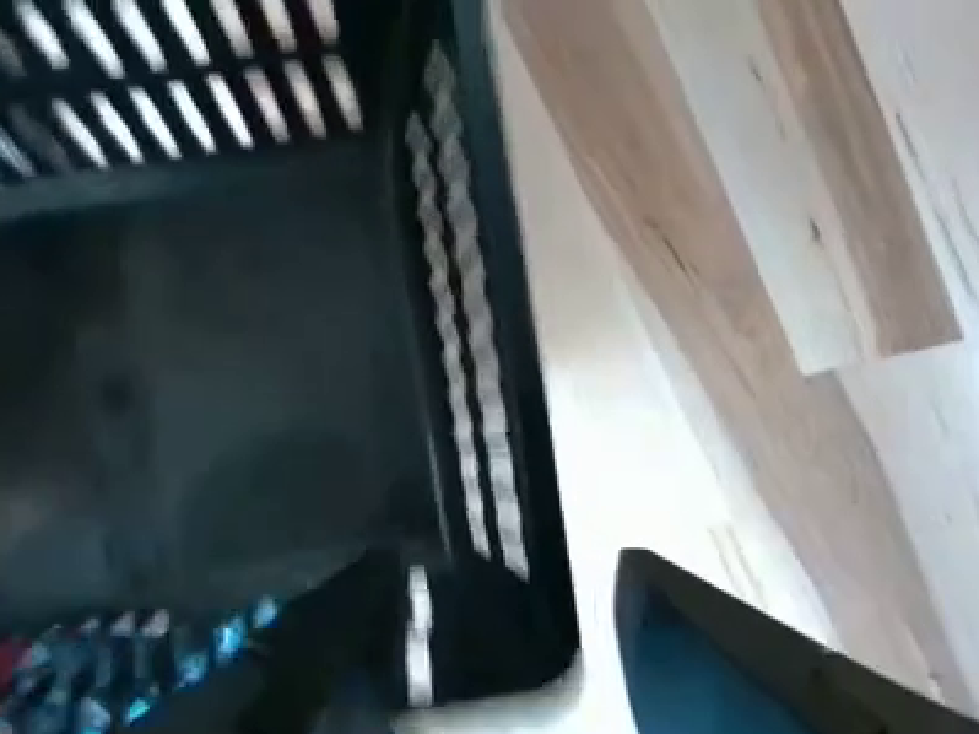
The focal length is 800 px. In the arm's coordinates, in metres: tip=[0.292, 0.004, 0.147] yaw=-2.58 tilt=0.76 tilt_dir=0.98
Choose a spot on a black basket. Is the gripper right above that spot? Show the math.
Black basket: pixel (114, 224)
Going straight down, the gripper lands at: (895, 241)
Offset right in the image ~ -0.182 m
Offset up in the image ~ -0.005 m, ignoring height (the point only appears above the landing spot because of the viewpoint)
Image right, in the arm's axes = (cos(yaw), sin(yaw)) = (cos(-2.58), sin(-2.58)) = (-0.846, -0.533)
Image up, in the arm's axes = (-sin(yaw), cos(yaw)) = (0.533, -0.846)
Move = offset right * image right + offset up * image up = -0.182 * (-0.846, -0.533) + (-0.005) * (0.533, -0.846) = (0.151, 0.101) m
New position = tip + move = (0.292, 0.004) + (0.151, 0.101) = (0.443, 0.105) m
Length of the move = sqrt(0.151**2 + 0.101**2) = 0.182 m
Lined up (within 0.02 m)? 0.182 >= 0.02, so no
